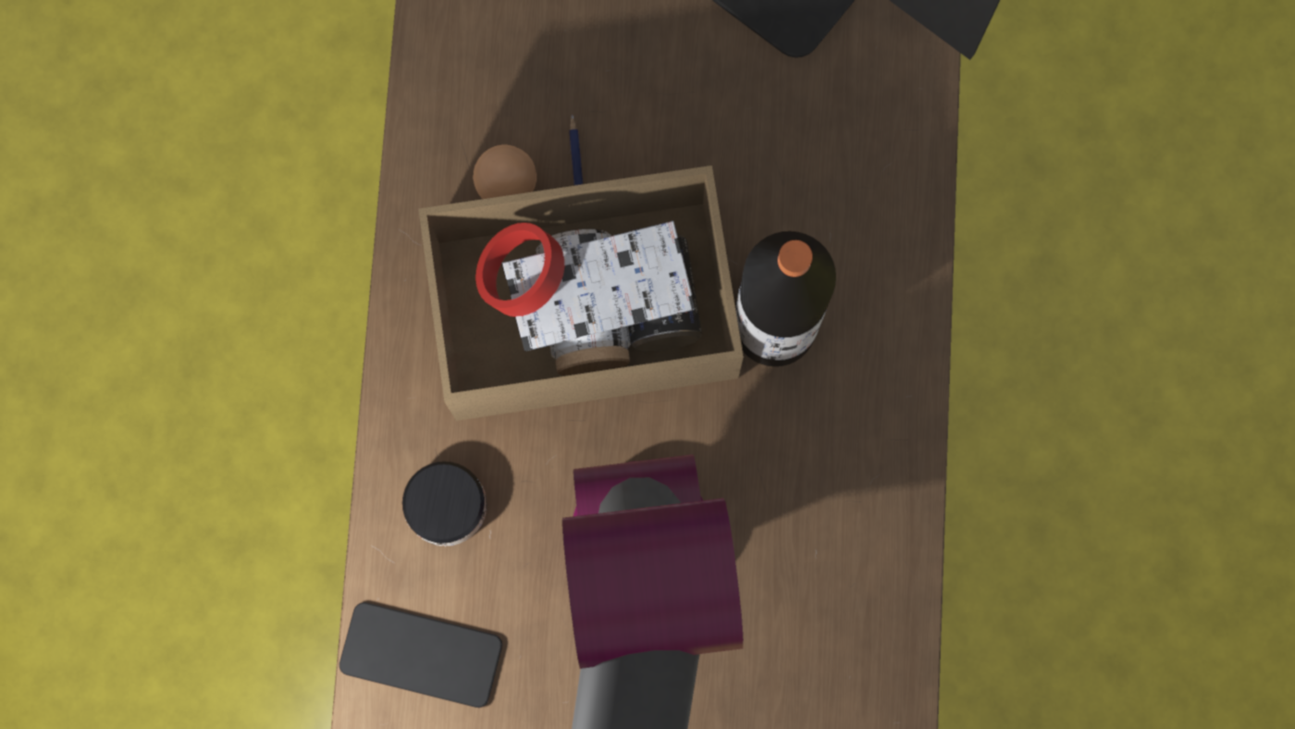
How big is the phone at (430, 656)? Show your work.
Real size ~ 15.7 cm
Opposite edges: (347, 636), (495, 673)
Size in pixels = sqrt((495 - 347)**2 + (673 - 636)**2) = 153 px
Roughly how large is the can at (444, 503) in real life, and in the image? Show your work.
Real size ~ 8.5 cm
Opposite edges: (402, 503), (486, 503)
Size in pixels = 486 - 402 = 84 px
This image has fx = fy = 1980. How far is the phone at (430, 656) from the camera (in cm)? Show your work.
Depth = focal length * real size / size in pixels = 1980 * 15.7 / 153 = 203.2 cm
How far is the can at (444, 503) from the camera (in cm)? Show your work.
Depth = focal length * real size / size in pixels = 1980 * 8.5 / 84 = 200.4 cm
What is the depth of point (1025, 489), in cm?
296.1
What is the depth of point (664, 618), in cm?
136.8
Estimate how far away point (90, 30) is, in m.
3.098
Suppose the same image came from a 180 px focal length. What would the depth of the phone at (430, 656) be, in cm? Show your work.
Depth = focal length * real size / size in pixels = 180 * 15.7 / 153 = 18.5 cm
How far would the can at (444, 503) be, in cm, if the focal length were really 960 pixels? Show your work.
Depth = focal length * real size / size in pixels = 960 * 8.5 / 84 = 97.1 cm
